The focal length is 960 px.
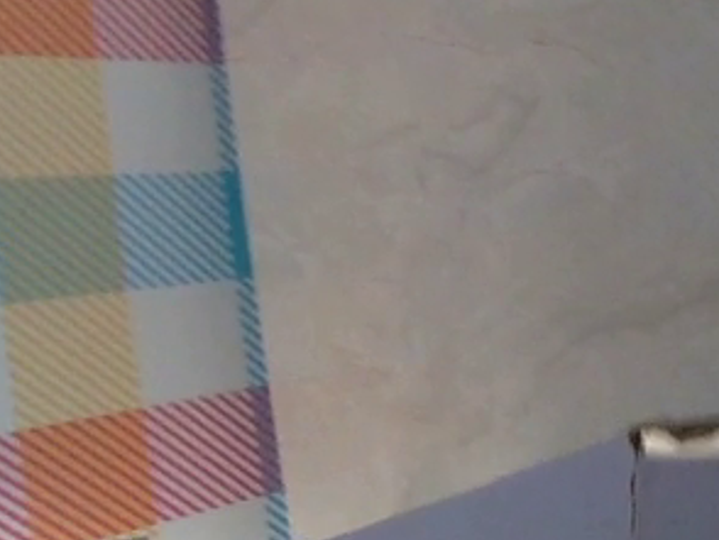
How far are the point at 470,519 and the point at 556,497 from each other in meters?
0.026

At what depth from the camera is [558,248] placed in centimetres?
45.7

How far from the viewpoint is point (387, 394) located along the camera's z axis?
596mm

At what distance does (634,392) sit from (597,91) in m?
0.138

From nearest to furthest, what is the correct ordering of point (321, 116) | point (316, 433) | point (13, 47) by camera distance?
point (321, 116)
point (316, 433)
point (13, 47)

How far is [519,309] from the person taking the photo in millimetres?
485

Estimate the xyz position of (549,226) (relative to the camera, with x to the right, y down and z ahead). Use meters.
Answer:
(0.093, -0.021, 0.462)

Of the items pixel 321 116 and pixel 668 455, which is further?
pixel 321 116

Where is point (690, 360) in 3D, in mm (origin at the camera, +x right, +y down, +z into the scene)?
(141, 39, 395)

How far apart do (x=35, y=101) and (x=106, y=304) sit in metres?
0.154

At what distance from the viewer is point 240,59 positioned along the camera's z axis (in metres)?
0.719

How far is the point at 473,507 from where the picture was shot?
156 millimetres

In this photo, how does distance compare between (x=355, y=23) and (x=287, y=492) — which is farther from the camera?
(x=287, y=492)

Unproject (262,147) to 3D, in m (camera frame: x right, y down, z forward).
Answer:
(-0.066, -0.087, 0.702)

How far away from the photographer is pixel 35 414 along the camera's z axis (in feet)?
2.308

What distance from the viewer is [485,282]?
1.662ft

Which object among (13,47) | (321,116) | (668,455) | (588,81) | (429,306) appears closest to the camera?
(668,455)

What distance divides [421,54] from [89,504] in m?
0.408

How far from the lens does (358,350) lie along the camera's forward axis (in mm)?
619

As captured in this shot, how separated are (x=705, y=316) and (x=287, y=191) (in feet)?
1.166

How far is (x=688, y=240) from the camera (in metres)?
0.391

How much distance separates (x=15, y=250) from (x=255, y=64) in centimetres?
21.1

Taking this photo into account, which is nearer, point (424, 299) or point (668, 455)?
point (668, 455)
